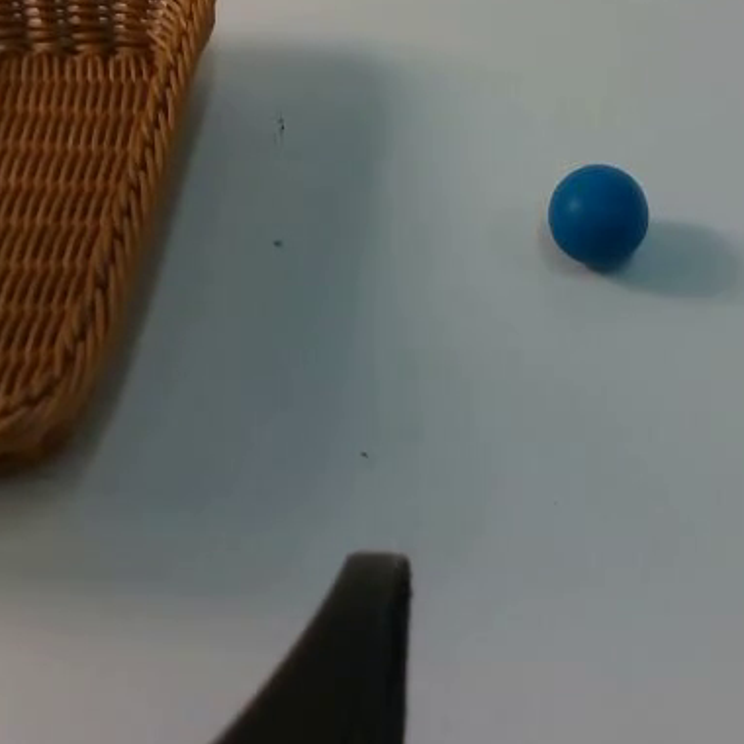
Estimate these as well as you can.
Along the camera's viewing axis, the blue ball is 0.481m out.
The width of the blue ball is 0.040m.
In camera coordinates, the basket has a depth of 0.577m.
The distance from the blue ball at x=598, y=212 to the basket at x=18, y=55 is 0.296m.
